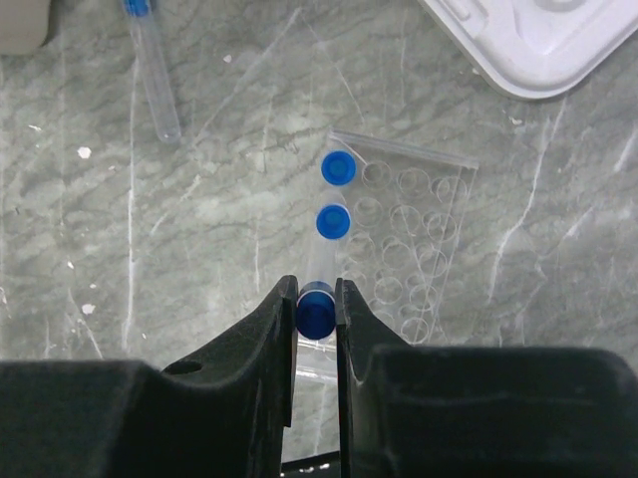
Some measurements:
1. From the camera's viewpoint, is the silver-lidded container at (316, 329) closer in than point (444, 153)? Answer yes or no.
not in frame
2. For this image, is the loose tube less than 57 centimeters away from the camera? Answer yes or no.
yes
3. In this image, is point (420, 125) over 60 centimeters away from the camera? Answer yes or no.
no
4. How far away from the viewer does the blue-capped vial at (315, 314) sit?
13.2 centimeters
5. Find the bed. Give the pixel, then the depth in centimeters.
no bed visible
